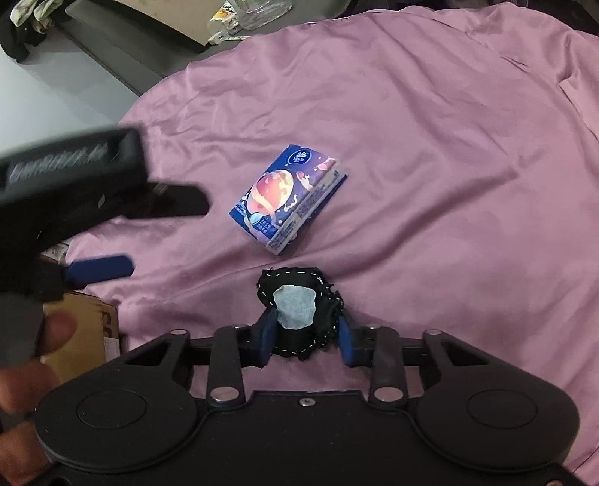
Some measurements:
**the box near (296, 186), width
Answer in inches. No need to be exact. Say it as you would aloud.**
Three inches.

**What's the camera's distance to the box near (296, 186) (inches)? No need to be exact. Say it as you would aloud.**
Seven inches.

